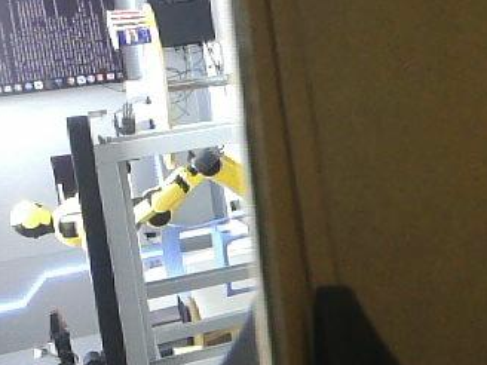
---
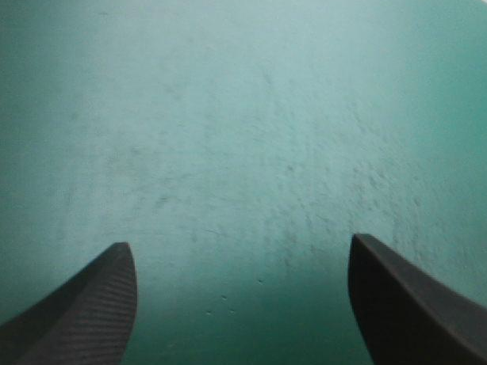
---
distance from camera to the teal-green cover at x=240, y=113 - 0.33 m
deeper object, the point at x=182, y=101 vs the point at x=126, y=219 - The point at x=182, y=101
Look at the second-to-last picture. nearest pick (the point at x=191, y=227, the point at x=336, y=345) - The point at x=336, y=345
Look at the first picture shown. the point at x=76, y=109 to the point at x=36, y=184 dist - 0.52 m
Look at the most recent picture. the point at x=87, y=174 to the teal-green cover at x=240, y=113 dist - 0.13 m
